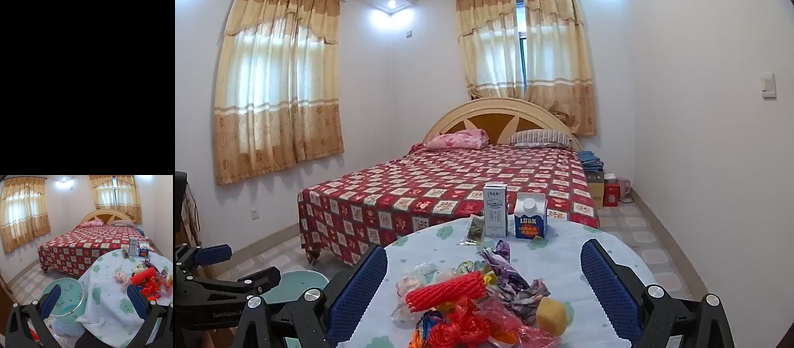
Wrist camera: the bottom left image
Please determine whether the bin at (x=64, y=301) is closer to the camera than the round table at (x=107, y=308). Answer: No
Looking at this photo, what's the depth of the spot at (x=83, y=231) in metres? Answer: 1.80 meters
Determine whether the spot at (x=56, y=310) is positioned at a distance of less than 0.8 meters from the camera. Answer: Yes
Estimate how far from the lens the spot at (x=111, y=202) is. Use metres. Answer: 2.03 meters
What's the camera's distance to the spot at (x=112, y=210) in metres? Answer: 2.12 meters
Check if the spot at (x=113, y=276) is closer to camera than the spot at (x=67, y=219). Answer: Yes
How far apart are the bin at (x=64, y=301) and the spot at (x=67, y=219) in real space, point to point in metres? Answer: 3.16 meters
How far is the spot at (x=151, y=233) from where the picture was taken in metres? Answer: 1.93 meters
